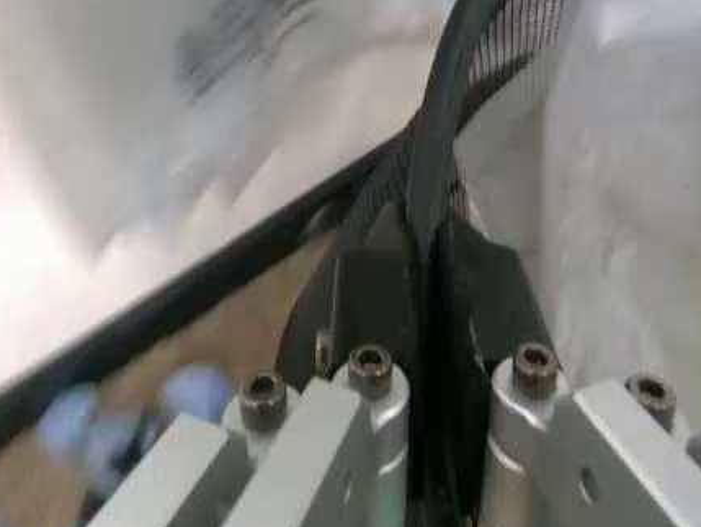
Question: Checking: how far is the surface at x=133, y=159 from my camera right now (m)?
Answer: Approximately 0.257 m.

Question: Estimate the distance between the camera and the surface at x=291, y=203. Report lengths in m.
Answer: Approximately 0.473 m.

Question: Could you check which is nearer to the camera, the surface at x=92, y=143 or the surface at x=118, y=373?
Answer: The surface at x=92, y=143.

